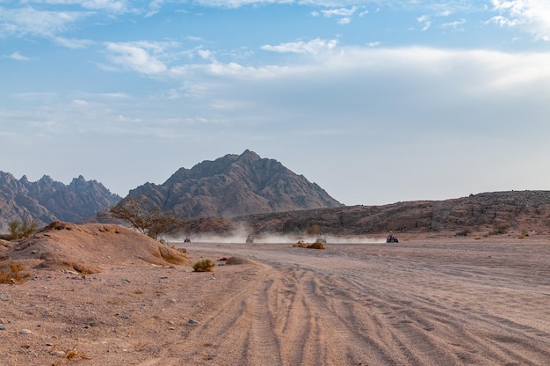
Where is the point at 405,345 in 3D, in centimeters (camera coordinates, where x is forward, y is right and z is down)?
(798, 191, 238)

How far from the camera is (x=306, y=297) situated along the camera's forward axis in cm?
1388

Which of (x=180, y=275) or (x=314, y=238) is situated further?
(x=314, y=238)

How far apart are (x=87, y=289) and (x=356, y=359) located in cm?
748

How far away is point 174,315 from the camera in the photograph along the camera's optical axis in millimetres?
10477

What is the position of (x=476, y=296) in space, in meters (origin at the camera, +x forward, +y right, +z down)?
(13.27, 4.92, 2.75)

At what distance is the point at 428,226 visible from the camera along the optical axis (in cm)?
6894

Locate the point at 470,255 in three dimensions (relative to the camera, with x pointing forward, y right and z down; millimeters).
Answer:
(30062, 10795, 4003)

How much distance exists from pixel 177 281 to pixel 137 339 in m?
8.17

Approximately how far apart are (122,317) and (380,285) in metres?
9.01

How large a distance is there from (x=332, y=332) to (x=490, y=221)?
198 ft

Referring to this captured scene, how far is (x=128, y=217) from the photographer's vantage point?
39.5m

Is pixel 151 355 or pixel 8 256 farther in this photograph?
pixel 8 256

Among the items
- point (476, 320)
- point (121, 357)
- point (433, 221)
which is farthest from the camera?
point (433, 221)

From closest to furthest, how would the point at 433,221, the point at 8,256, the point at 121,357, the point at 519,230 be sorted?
the point at 121,357 → the point at 8,256 → the point at 519,230 → the point at 433,221

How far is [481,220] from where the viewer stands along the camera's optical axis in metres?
65.2

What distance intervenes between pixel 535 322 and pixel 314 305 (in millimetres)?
4704

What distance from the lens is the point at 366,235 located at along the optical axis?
7275cm

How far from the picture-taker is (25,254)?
58.6 feet

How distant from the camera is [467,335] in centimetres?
845

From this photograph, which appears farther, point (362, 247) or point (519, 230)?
point (519, 230)

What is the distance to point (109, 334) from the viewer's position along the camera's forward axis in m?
8.40

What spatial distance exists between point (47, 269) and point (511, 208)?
210ft
